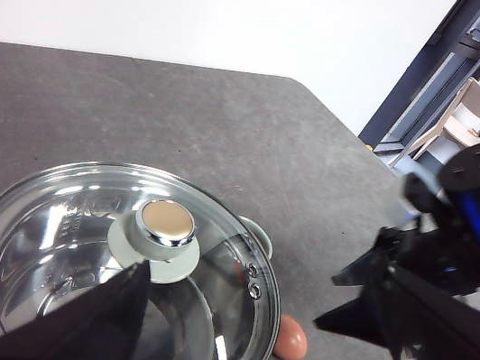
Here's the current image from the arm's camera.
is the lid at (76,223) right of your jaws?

nope

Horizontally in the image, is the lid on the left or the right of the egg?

left

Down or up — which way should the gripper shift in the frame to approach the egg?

down

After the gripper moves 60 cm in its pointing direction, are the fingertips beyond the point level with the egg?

yep

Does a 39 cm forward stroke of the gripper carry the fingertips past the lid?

yep

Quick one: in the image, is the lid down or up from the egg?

up

